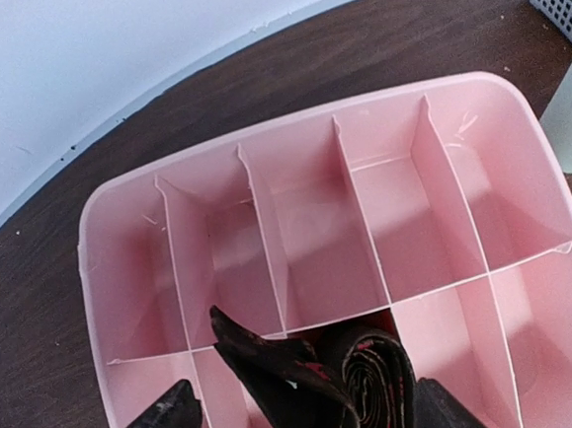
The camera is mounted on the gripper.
Estimate the straight-line distance from the gripper tips to the divider at (x=406, y=186).
0.194 metres.

If I'm looking through this camera, how far away is the pink divided box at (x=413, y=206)?
0.244 metres.

How far do I need to slide sideways to line up with the pink divided box?
0.081 metres right.

